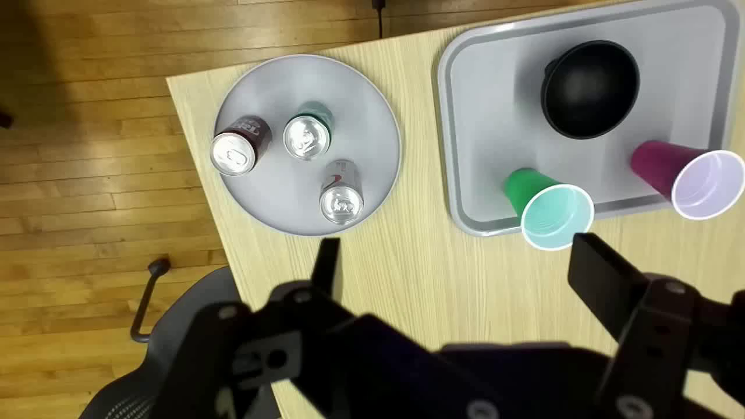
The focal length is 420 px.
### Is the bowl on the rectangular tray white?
No, the bowl on the rectangular tray is black.

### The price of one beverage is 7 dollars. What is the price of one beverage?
7 dollars

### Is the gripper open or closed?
The gripper is open, with its two fingers spread apart.

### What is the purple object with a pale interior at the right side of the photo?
It is a cup lying on its side.

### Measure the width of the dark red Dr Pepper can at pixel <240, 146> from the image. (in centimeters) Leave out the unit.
5.2

